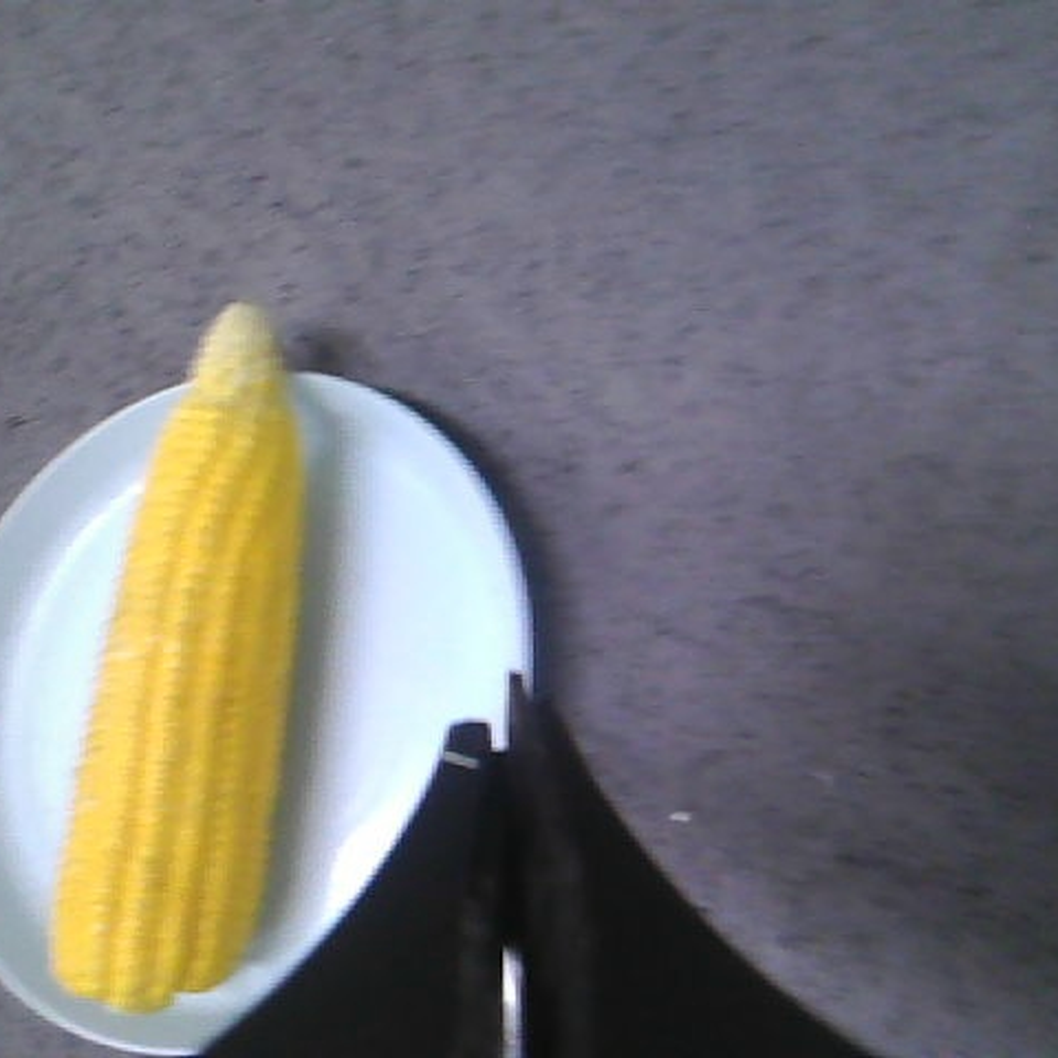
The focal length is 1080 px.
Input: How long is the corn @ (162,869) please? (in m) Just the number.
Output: 0.183
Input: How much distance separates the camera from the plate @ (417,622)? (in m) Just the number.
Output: 0.309
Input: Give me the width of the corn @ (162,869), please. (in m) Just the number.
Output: 0.048
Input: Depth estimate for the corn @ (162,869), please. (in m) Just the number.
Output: 0.261
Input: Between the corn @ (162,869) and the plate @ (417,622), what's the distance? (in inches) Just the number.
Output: 3.6
